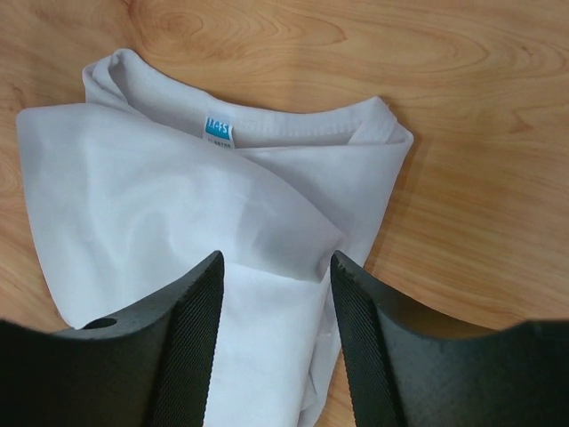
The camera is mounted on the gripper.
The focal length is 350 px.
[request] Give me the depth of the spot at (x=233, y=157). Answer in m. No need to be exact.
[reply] 0.18
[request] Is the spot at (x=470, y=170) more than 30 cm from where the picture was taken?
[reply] Nope.
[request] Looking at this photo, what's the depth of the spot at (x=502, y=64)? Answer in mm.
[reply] 138
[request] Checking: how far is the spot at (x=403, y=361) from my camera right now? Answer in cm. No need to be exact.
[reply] 6
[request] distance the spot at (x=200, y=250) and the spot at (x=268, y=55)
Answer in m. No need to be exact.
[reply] 0.11
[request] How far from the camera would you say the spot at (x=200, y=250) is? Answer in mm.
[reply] 192
